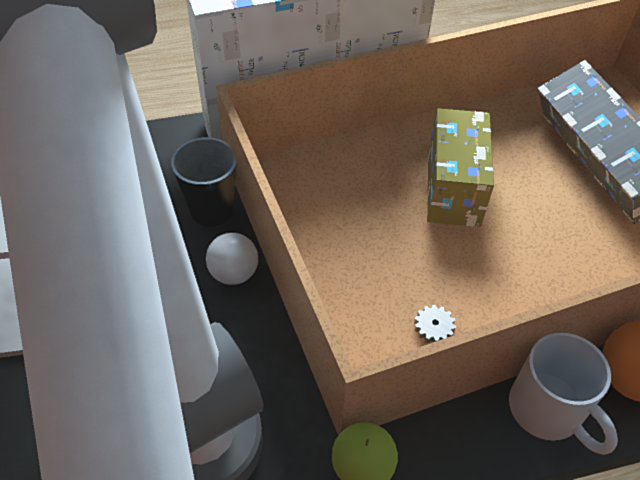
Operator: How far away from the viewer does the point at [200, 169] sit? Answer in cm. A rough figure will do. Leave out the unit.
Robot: 83
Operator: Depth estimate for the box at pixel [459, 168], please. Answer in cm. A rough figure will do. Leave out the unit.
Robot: 80
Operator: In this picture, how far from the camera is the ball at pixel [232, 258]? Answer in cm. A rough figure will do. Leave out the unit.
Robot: 74
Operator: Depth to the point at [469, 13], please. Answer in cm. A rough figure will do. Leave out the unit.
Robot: 227
